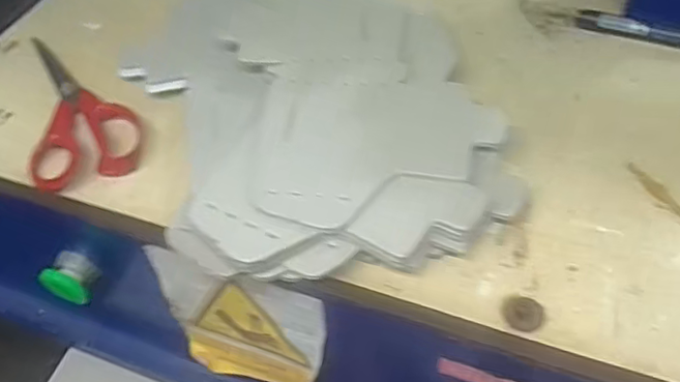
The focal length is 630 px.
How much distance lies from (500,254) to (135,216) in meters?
0.248

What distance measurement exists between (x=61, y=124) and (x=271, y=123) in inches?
6.77

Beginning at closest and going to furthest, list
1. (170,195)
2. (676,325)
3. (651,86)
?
1. (676,325)
2. (170,195)
3. (651,86)

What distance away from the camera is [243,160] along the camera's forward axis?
412 mm

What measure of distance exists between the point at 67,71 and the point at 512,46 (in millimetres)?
372

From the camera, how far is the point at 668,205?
411 mm

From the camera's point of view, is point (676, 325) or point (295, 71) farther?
point (295, 71)

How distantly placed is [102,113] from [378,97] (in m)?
0.213

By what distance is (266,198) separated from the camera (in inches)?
15.19

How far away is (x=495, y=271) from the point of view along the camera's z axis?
0.387 meters

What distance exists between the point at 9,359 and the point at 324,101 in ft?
1.836

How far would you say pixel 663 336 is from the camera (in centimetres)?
35.4

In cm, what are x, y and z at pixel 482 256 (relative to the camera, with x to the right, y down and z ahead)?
(8.9, 4.1, 39.5)

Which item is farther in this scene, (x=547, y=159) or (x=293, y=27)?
(x=293, y=27)

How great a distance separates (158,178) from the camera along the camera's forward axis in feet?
1.473

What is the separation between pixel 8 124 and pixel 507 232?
39.3 centimetres

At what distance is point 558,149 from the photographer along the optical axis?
1.473ft

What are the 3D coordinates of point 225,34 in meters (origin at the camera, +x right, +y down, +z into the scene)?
(-0.094, -0.128, 0.517)

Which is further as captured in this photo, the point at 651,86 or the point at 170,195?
the point at 651,86

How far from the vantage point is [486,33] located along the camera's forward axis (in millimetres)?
537

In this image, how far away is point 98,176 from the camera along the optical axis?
45.1 centimetres

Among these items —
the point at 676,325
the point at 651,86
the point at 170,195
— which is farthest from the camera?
the point at 651,86

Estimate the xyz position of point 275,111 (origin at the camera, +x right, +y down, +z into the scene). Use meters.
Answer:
(-0.045, -0.056, 0.441)
